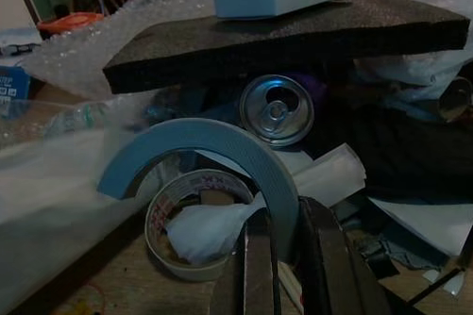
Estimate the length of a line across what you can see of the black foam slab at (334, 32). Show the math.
Real size ≈ 21.8 cm
Edges: (107, 62), (463, 16)
Size in pixels = √((463 - 107)² + (62 - 16)²) = 359 px
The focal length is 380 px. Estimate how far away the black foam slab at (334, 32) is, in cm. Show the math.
Distance = focal length × real size / size in pixels = 380 × 21.8 / 359 = 23.1 cm
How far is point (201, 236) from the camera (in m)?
0.237
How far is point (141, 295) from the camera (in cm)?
25.2
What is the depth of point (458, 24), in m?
0.223
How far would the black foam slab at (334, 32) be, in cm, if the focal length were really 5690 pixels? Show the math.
Distance = focal length × real size / size in pixels = 5690 × 21.8 / 359 = 345.5 cm
